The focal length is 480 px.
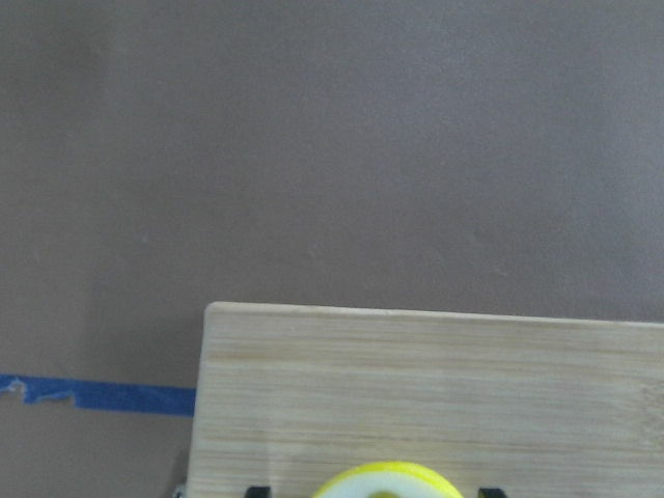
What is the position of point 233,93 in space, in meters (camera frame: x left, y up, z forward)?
(0.043, 0.066, 0.206)

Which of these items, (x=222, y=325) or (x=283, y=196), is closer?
(x=222, y=325)

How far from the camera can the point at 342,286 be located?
0.622 feet

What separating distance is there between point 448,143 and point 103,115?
14.7 centimetres

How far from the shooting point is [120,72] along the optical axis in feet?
0.682

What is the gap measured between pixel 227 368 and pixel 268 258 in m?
0.047

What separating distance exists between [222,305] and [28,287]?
0.273 ft

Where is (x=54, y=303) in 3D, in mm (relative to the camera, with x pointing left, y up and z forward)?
(110, -22, 188)

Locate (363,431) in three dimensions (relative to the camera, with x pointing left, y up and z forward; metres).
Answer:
(-0.010, -0.062, 0.162)

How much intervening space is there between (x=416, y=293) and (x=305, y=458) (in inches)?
2.88

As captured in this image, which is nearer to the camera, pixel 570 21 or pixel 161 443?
pixel 161 443

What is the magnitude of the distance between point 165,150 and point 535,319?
0.524 ft

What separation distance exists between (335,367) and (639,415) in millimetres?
105

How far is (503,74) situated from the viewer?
207 millimetres

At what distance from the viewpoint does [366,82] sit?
0.207 meters

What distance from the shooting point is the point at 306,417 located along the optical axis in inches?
6.42

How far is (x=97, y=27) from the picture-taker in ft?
0.695

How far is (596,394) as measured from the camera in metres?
0.164

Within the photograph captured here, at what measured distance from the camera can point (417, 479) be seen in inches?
5.85

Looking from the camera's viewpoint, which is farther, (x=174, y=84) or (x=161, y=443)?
(x=174, y=84)

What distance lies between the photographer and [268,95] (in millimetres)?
206
